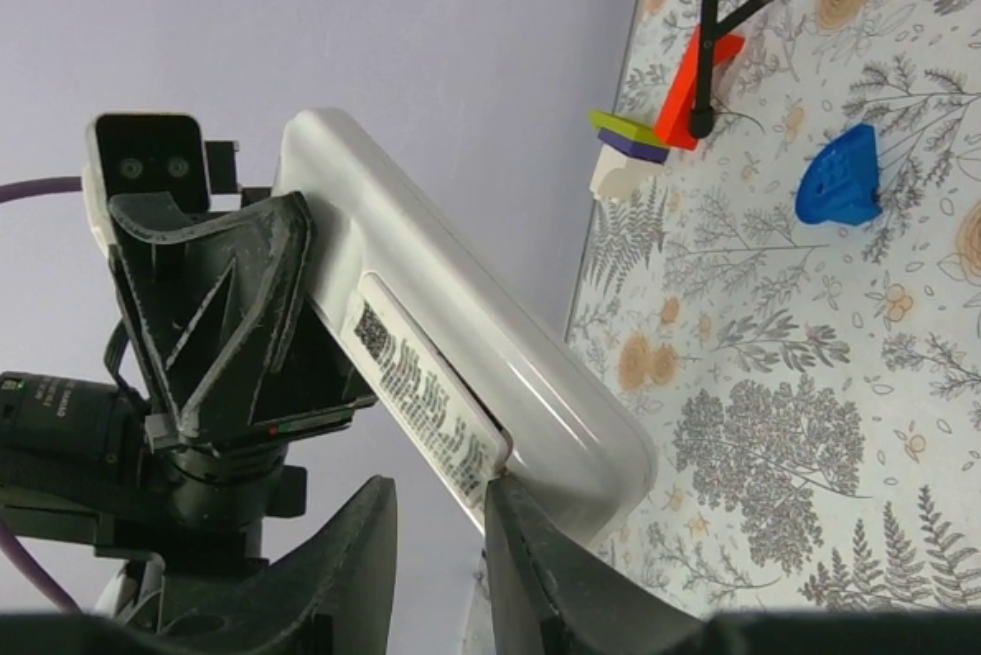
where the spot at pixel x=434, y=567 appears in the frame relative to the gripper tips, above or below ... below
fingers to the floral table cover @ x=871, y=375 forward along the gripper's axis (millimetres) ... 147
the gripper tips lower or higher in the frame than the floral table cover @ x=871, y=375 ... lower
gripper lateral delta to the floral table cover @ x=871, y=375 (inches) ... right: 8.1
